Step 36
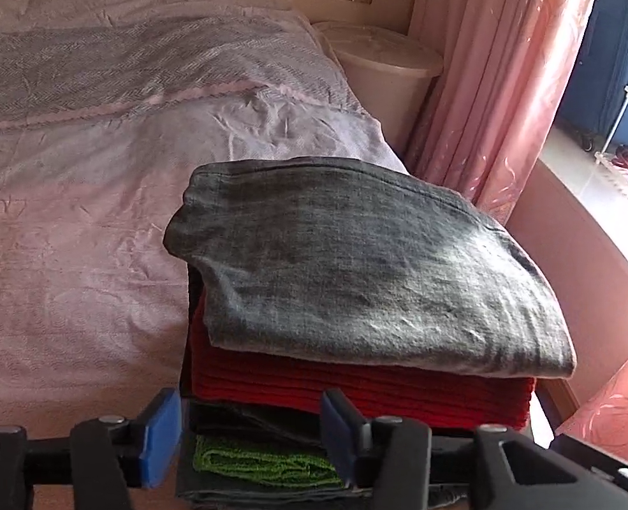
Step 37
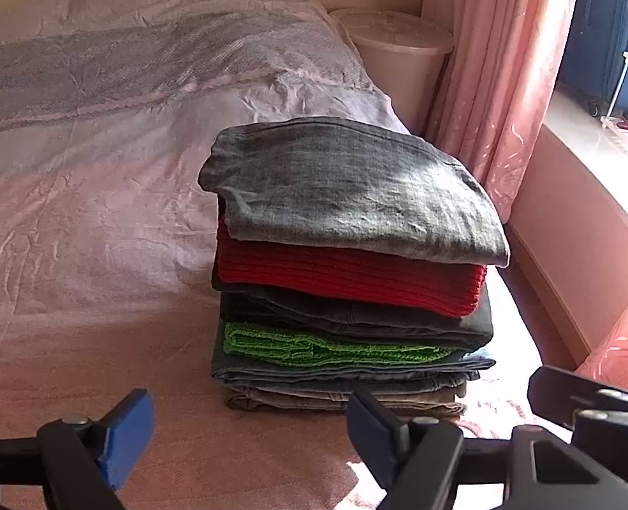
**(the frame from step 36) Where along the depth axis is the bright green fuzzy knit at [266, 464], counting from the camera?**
approx. 12.7 inches

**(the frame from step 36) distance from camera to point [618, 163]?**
approx. 57.6 inches

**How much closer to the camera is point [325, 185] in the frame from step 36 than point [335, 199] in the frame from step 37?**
2.7 inches

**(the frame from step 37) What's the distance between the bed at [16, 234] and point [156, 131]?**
approx. 14.4 inches

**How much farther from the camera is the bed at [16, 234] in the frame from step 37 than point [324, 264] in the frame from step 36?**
14.0 inches

